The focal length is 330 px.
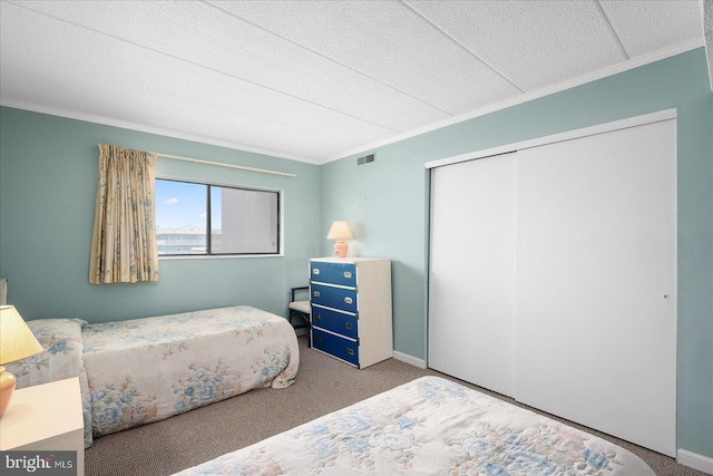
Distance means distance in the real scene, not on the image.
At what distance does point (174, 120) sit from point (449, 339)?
10.9ft

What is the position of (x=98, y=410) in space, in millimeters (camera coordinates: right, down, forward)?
(-1658, 1110, 2152)

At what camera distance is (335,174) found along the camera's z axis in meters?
4.43

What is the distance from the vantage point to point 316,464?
1100 millimetres

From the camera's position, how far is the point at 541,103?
251cm

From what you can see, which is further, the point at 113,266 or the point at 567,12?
the point at 113,266

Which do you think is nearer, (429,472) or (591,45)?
(429,472)

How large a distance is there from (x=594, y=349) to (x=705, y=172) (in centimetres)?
124

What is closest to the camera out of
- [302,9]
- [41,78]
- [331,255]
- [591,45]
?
[302,9]

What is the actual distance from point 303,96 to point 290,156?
1839 millimetres

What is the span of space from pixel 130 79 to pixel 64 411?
2.06 meters

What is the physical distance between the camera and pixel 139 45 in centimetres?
190

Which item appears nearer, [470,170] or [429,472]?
[429,472]

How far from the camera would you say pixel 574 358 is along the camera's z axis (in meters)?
2.36

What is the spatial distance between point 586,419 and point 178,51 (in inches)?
139

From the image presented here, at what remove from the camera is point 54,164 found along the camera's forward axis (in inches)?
114

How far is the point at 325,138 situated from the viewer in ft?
12.1

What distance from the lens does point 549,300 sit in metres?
2.48

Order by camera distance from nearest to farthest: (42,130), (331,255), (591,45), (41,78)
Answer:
(591,45), (41,78), (42,130), (331,255)

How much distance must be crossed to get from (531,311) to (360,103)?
2.13 m

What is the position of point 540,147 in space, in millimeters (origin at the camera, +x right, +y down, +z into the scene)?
(1392, -681, 2527)

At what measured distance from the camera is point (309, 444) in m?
1.21

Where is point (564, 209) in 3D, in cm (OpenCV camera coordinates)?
(150, -21, 241)
